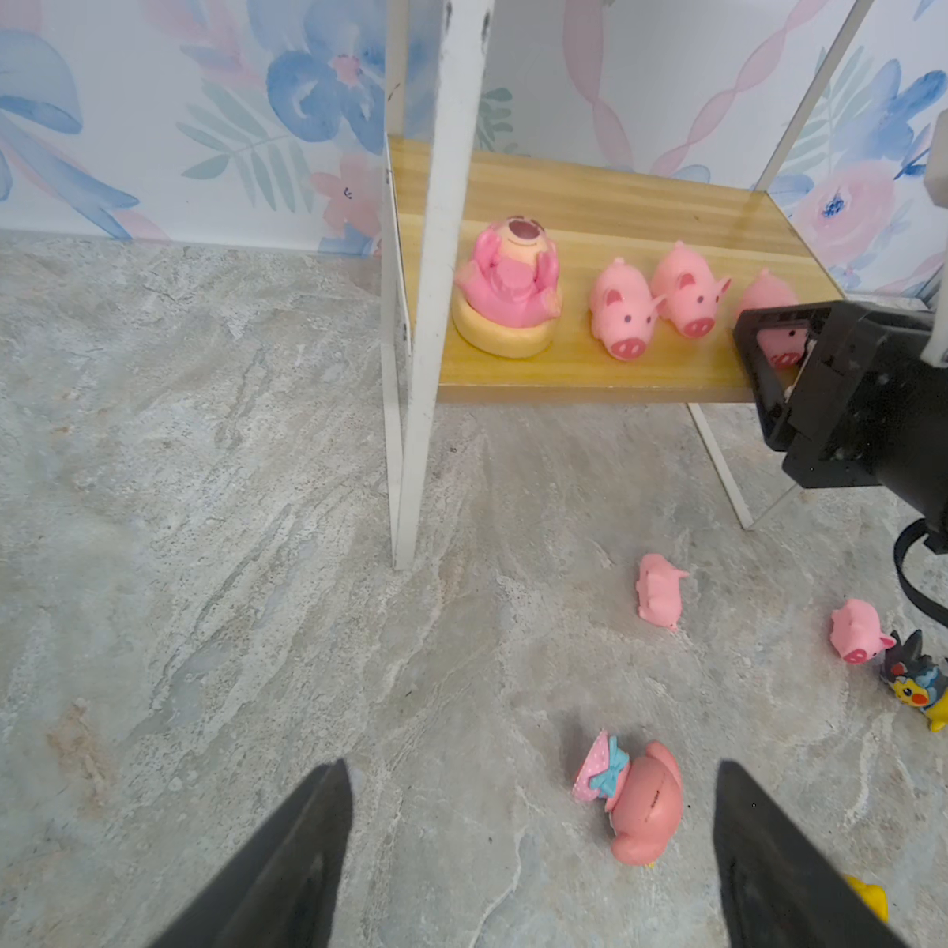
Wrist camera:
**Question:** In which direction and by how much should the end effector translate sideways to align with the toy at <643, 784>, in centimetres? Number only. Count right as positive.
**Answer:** 6.0

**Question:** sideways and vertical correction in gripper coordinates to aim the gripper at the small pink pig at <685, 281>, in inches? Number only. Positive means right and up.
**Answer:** (3.1, 2.0)

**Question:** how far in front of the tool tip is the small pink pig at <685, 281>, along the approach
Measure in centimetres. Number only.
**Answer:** 22.2

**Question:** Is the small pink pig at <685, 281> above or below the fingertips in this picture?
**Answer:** above

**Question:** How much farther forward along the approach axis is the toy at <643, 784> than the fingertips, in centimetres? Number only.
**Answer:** 12.0

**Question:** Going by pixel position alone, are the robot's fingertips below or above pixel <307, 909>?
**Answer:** above

